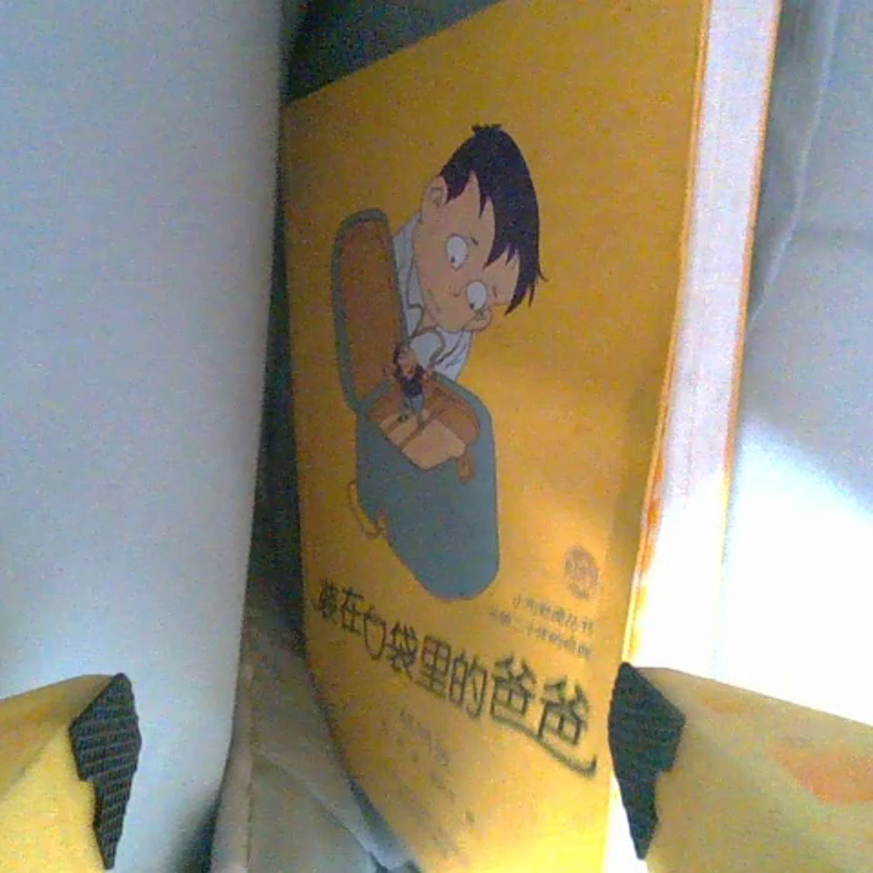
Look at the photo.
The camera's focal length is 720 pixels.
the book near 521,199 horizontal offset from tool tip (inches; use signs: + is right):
1.0
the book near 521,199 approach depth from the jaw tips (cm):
5.7
